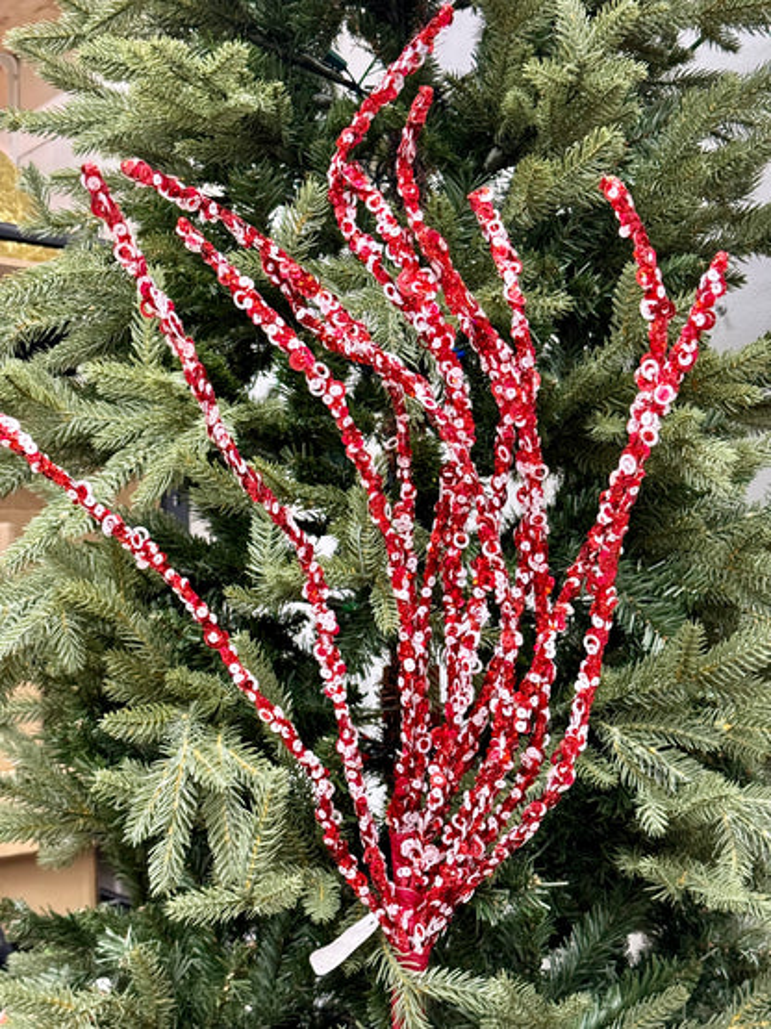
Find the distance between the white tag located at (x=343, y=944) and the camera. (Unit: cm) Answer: approximately 93.5 cm
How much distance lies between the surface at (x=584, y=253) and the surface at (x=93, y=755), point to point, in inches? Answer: approximately 19.0 in
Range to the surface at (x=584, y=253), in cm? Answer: approximately 109.1 cm
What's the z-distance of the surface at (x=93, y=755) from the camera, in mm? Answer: approximately 1039 mm
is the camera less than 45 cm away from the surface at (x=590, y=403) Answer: no
